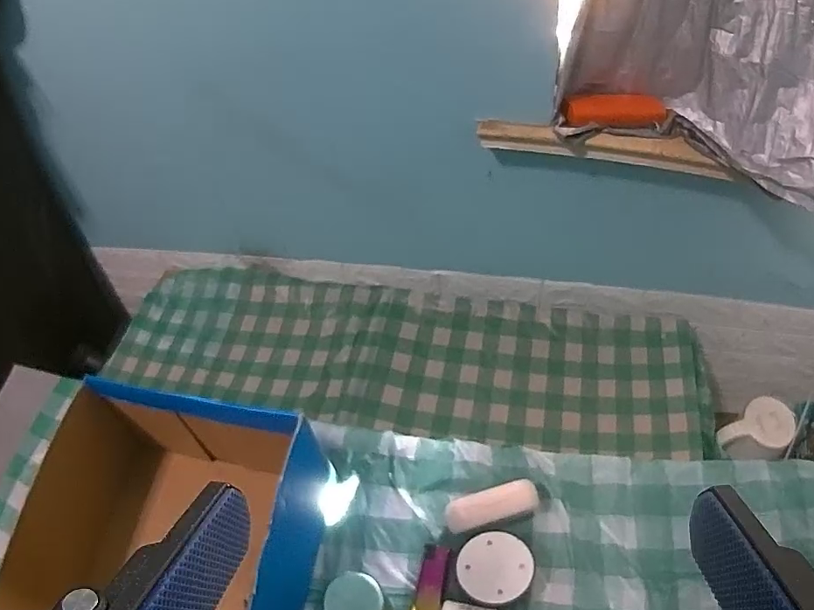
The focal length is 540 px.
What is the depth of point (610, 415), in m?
0.872
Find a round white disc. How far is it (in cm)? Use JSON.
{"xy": [496, 566], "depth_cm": 37.2}
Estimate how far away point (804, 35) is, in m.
0.565
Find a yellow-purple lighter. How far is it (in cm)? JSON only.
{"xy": [429, 590], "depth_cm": 37.7}
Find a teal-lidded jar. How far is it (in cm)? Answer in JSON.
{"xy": [354, 602], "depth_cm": 32.2}
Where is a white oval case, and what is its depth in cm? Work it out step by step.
Location: (493, 505)
Edge pixels: (445, 520), (538, 492)
Apparent span = √((538 - 445)² + (520 - 492)²) = 97 px
True span ≈ 7.5 cm
Distance from the camera = focal length × true span / apparent span = 540 × 7.5 / 97 = 41.8 cm
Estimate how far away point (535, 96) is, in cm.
71.3
